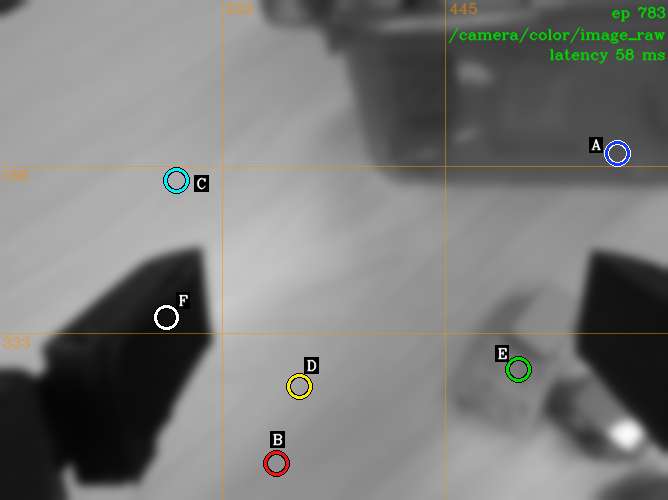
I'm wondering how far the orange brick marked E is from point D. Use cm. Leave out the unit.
11
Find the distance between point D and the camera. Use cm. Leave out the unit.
23
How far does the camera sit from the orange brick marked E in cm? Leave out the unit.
20
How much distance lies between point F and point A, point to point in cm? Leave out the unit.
22
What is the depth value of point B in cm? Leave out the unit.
22
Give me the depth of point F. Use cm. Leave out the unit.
8
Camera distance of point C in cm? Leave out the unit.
29
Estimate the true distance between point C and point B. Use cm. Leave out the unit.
18
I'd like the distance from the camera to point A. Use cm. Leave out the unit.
21
